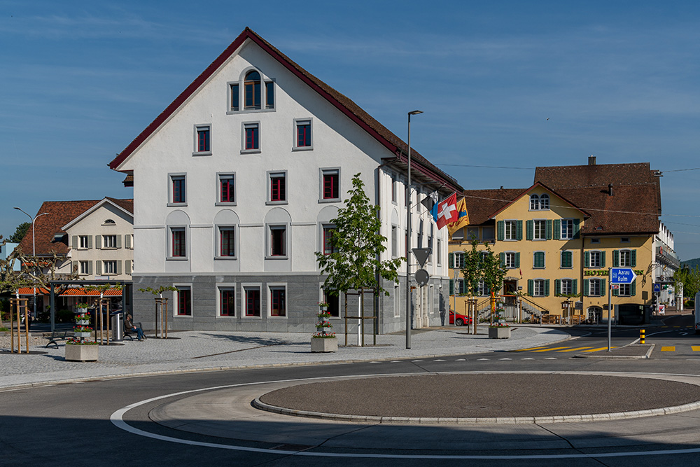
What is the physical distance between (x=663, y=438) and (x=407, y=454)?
3.60 m

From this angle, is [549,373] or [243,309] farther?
[243,309]

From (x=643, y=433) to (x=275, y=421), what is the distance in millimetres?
5678

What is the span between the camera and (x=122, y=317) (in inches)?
1422

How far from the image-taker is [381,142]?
1634 inches

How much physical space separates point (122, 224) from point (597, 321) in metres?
45.2

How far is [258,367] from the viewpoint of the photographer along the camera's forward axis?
24156 mm

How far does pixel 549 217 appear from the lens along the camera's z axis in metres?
71.2

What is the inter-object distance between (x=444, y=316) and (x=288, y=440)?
4647cm

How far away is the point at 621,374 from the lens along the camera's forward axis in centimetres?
1994

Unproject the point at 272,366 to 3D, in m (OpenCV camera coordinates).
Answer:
(-2.49, 4.29, 24.67)

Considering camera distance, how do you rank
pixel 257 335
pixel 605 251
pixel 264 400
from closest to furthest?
pixel 264 400 < pixel 257 335 < pixel 605 251

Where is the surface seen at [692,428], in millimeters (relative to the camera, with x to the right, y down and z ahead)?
(4985, 2842, 11141)

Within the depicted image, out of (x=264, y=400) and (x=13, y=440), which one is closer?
(x=13, y=440)

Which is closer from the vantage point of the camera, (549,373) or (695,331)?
(549,373)

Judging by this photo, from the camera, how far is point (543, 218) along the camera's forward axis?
2810 inches

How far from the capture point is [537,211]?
71.5 metres

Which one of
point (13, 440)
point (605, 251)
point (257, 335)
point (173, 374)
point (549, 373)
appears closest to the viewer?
point (13, 440)

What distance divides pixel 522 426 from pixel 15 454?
23.6 ft

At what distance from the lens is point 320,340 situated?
29.7 meters

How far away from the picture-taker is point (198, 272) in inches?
1766

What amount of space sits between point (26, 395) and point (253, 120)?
28.4 m

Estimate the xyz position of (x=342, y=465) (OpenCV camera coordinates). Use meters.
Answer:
(-0.09, 2.78, 9.15)
